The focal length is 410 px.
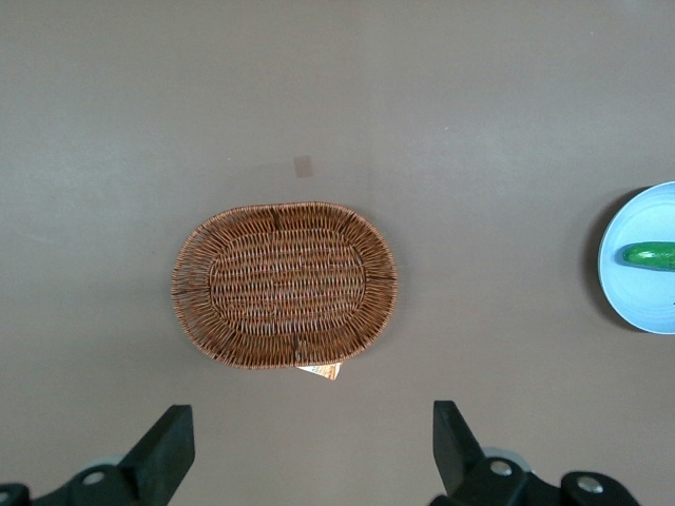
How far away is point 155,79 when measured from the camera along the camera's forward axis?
551 mm

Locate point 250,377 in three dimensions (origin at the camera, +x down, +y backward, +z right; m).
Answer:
(0.176, -0.603, -0.133)

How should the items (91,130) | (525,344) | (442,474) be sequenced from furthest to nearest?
(525,344)
(91,130)
(442,474)

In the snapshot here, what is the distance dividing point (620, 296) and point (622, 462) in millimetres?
269

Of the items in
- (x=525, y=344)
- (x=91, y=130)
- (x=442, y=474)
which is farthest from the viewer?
(x=525, y=344)

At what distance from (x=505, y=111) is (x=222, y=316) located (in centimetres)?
49.3

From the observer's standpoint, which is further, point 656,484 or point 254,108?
point 656,484

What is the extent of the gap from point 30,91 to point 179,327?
37.7 cm

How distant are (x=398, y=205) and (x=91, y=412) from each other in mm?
545

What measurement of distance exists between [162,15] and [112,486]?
2.015 ft

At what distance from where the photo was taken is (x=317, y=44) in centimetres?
55.0

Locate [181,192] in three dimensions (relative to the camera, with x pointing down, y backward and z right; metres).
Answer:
(-0.092, -0.570, -0.221)

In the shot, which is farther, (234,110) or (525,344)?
(525,344)

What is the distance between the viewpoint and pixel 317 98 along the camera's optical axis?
0.559 m

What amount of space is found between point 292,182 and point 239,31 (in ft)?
0.698

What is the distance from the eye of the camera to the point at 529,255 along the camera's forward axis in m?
0.594

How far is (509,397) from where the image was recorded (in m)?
0.619

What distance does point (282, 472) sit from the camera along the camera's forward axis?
0.625 metres

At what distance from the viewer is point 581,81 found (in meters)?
0.566

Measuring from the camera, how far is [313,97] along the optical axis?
55.9 cm

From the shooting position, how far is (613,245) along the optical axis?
0.587 meters

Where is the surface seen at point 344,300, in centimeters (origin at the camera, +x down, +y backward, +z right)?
(6.1, -58.6, 0.6)

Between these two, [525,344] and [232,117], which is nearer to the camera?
[232,117]
